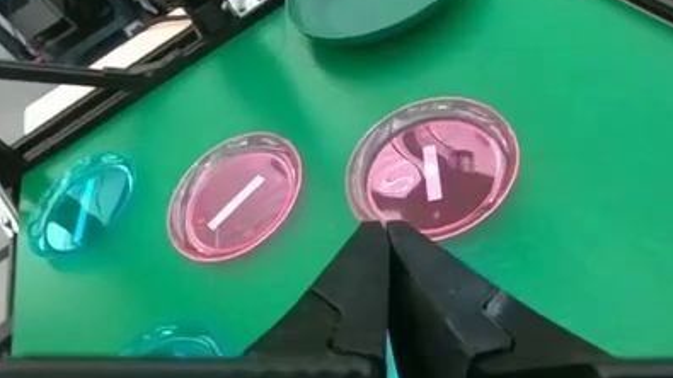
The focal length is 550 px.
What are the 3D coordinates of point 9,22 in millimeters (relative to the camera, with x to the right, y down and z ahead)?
(-1598, -810, 2591)

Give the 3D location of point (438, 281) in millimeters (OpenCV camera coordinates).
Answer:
(14, 13, 79)

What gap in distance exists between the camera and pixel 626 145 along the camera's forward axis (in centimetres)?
44.1

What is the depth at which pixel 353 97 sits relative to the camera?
0.60 metres

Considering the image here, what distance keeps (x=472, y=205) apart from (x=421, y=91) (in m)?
0.16

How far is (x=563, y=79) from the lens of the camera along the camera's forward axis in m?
0.50

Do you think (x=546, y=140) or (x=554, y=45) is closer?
(x=546, y=140)

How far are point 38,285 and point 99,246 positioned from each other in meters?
0.08

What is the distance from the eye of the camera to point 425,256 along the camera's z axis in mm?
89

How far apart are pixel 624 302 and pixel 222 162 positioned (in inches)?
16.29

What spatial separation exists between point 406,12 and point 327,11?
11.7 cm

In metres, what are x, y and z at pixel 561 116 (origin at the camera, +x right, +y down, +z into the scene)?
(0.197, -0.064, 0.481)

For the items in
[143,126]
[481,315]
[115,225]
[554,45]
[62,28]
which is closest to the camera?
[481,315]

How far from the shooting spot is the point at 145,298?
1.814ft

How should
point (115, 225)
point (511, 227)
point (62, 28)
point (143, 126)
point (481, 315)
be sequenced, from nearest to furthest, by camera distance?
point (481, 315) < point (511, 227) < point (115, 225) < point (143, 126) < point (62, 28)

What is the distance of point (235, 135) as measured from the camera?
64.3cm

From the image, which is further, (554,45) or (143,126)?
(143,126)

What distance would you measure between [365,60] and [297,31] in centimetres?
13.8

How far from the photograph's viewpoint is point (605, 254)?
40.0 cm

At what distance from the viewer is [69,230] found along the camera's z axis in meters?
0.65

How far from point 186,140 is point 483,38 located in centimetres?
37.1

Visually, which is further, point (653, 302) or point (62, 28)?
point (62, 28)

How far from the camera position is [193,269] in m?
0.55
